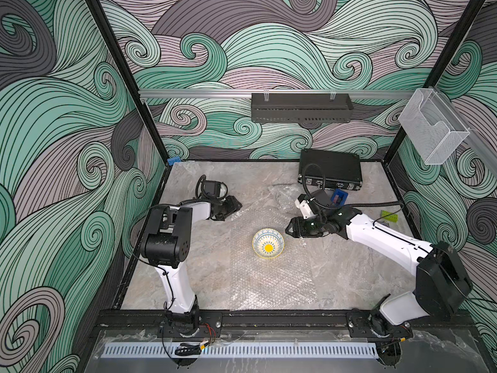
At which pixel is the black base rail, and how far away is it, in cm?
(111, 322), 75.2 cm
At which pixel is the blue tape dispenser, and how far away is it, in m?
(339, 196), 1.007 m
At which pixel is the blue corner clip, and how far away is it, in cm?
(171, 161), 124.4 cm
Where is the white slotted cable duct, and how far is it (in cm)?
(109, 349), 70.8 cm
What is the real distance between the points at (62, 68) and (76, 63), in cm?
6.2
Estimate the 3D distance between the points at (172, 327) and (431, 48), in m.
1.29
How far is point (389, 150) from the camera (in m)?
1.22
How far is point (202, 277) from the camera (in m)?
0.85
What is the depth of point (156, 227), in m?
0.54
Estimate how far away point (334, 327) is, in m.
0.75
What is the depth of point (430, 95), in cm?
91.1
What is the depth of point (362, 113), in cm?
106.9
